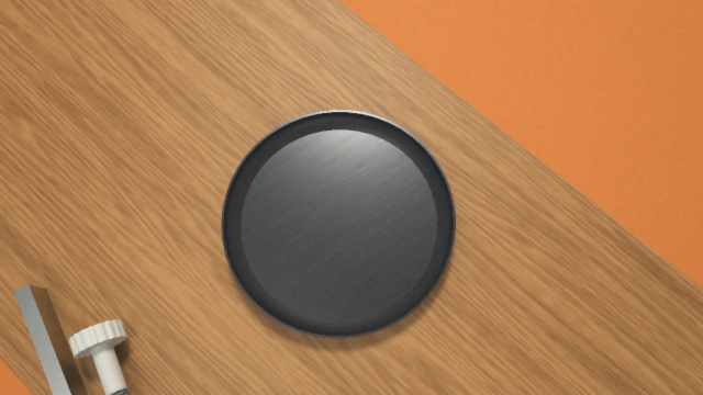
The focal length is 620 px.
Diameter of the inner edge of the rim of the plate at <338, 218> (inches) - 5.4 inches
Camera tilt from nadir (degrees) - 15 deg
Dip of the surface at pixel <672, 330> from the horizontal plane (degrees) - 0 deg
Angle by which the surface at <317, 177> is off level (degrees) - 0 deg
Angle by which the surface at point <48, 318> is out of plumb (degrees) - 0 deg
